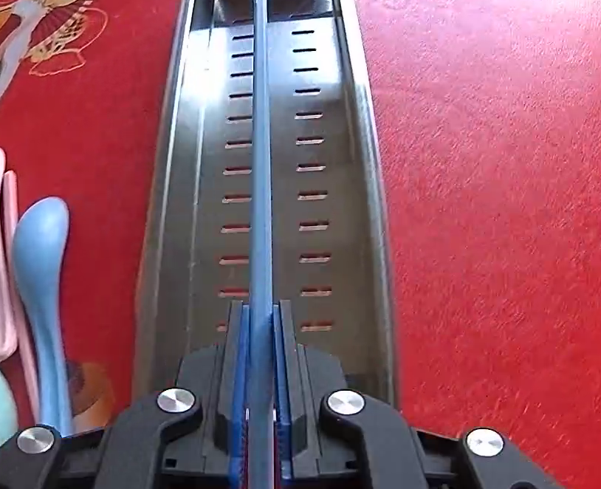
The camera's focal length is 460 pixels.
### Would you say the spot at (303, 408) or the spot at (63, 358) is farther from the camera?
spot at (63, 358)

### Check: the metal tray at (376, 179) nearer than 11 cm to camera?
No.

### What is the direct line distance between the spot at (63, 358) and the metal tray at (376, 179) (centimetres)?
17.2

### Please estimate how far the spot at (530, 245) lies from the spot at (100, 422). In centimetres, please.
22.6

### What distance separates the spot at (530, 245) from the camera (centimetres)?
20.7

